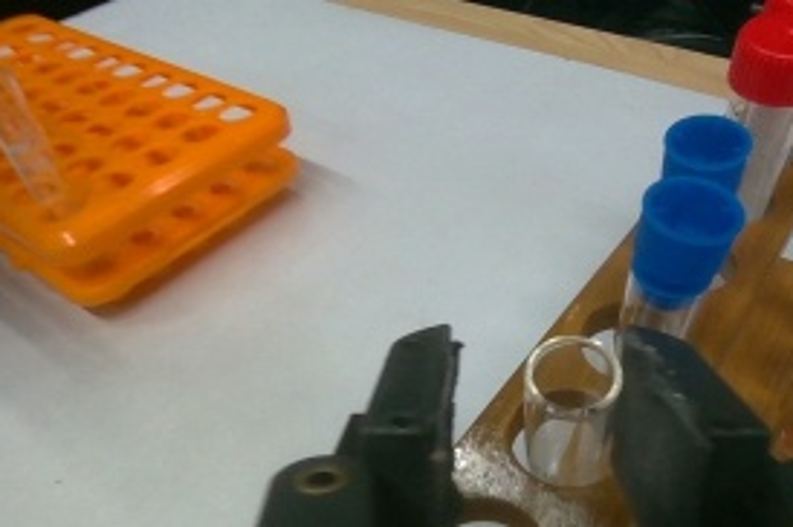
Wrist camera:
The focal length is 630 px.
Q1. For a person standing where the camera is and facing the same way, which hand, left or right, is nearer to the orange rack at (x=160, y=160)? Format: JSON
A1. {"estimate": "left"}

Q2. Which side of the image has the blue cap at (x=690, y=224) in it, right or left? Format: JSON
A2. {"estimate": "right"}

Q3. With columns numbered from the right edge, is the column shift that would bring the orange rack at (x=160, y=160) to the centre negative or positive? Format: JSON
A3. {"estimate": "negative"}

